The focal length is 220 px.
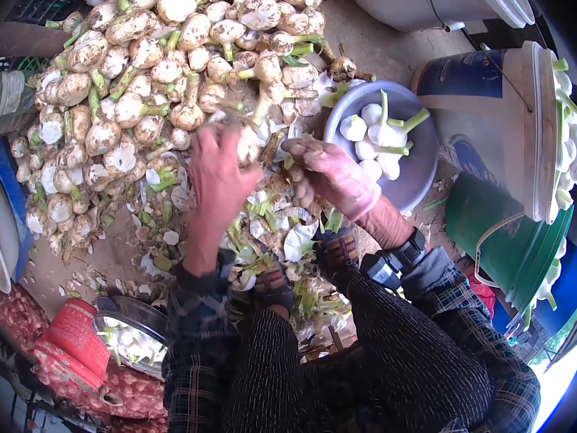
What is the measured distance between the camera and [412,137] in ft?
1.228

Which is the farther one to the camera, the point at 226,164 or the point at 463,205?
the point at 463,205

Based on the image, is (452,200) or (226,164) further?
(452,200)

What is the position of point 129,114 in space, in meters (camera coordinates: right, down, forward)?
(-0.195, -0.128, 0.201)

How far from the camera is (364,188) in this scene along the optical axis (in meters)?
0.237

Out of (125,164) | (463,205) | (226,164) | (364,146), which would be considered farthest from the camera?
(463,205)

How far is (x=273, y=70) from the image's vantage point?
24.7 cm

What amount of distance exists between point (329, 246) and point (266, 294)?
0.512ft

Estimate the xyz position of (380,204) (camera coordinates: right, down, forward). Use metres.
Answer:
(0.109, -0.014, 0.248)

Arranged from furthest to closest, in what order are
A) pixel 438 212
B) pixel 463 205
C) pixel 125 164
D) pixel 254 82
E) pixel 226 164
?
pixel 438 212 > pixel 463 205 > pixel 254 82 > pixel 125 164 > pixel 226 164

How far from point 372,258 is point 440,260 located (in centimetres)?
10.4

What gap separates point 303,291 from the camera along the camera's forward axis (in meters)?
0.436

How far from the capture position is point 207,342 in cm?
25.1

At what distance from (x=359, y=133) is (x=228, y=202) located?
0.839 ft

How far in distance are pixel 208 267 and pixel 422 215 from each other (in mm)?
516

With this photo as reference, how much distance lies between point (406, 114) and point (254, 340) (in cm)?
43.3

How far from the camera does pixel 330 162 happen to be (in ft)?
0.754

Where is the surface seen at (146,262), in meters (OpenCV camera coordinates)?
(-0.294, 0.096, 0.384)

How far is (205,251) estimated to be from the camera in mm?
247

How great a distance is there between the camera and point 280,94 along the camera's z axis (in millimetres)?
298

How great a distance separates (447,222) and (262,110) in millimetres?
580

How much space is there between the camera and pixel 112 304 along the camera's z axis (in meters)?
0.366

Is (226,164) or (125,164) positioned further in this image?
(125,164)
